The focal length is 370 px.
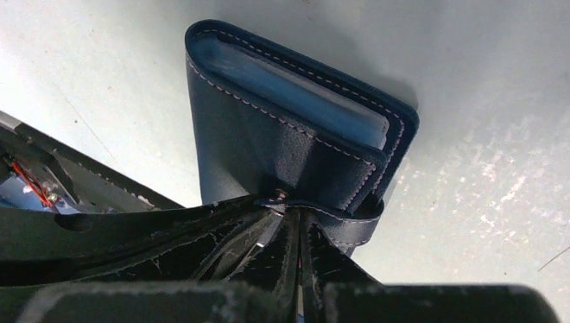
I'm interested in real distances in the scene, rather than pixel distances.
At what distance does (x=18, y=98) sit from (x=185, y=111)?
18.3 cm

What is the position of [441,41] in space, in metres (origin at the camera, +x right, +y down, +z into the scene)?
(0.037, -0.028, 0.087)

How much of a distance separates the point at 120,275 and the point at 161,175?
150 mm

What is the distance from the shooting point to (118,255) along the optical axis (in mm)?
97

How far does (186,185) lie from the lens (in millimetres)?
227

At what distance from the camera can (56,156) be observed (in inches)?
12.45

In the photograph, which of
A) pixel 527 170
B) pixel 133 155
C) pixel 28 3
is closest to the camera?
pixel 527 170

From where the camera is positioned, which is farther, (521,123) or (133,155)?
(133,155)

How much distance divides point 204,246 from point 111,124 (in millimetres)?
136

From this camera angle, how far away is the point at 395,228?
0.486 feet

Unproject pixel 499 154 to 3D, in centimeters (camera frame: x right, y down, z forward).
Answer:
(5.9, -0.2, 9.9)

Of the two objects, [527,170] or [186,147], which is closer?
[527,170]

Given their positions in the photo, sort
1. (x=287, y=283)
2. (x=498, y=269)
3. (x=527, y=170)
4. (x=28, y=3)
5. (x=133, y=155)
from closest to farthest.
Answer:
(x=287, y=283), (x=527, y=170), (x=498, y=269), (x=28, y=3), (x=133, y=155)

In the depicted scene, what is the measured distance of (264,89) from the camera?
0.119 metres

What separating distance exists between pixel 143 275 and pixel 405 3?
0.304ft

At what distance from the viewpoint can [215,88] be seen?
0.120 metres

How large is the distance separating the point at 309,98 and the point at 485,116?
0.163ft

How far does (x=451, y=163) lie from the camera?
0.361ft

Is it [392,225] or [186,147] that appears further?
[186,147]

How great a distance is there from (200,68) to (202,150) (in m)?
0.042

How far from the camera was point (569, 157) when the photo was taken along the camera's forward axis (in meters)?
0.089

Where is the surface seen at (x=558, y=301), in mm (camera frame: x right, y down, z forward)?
(99, 51, 127)

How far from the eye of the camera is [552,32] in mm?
73
